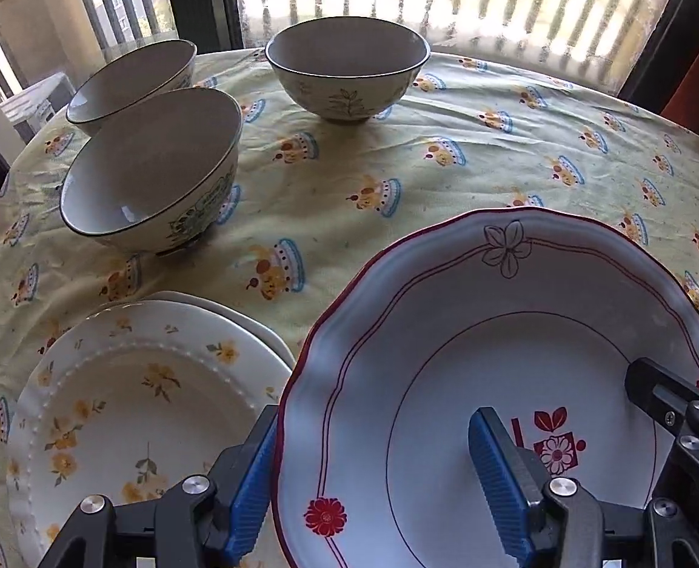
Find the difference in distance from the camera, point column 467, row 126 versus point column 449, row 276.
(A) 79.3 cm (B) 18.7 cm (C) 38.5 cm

B

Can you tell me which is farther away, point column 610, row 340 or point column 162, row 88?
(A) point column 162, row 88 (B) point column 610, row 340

A

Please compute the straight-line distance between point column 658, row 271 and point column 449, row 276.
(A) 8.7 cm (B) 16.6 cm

A

